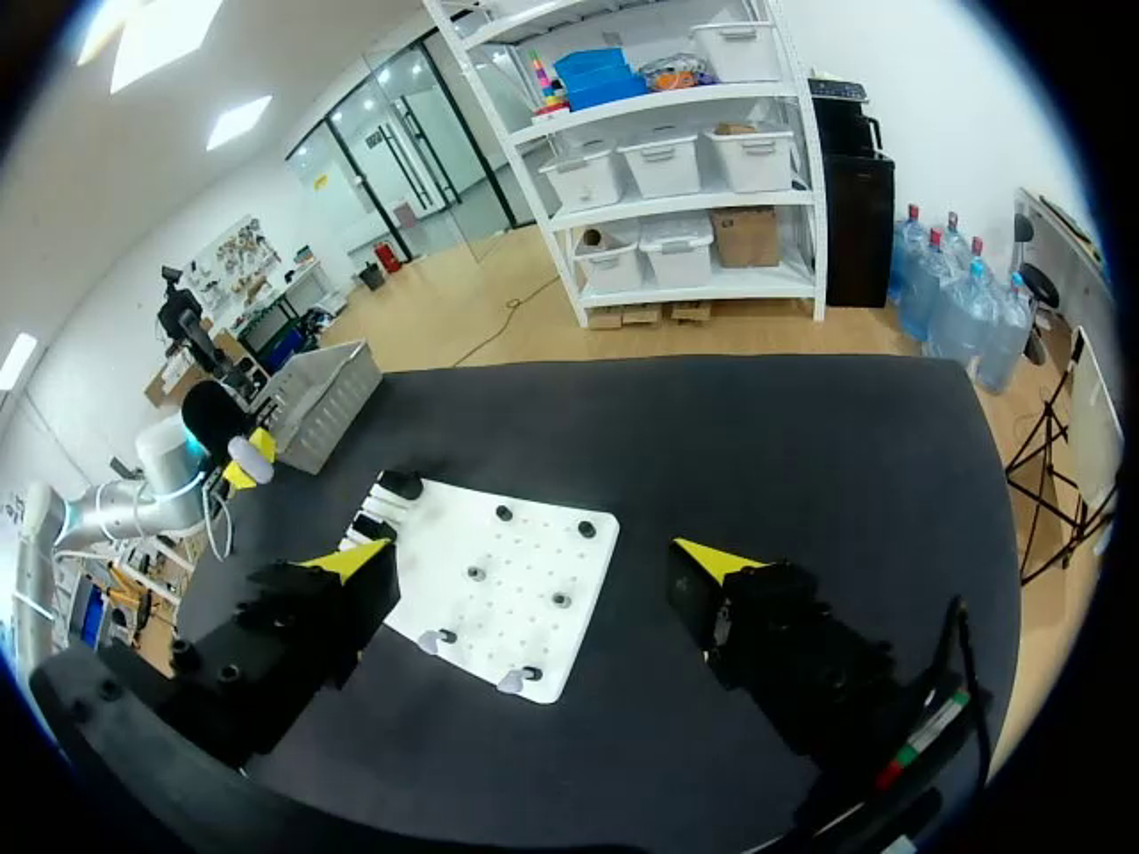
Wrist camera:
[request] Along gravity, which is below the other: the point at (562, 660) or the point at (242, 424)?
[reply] the point at (562, 660)
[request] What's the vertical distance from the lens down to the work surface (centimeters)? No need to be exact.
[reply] 27 centimeters
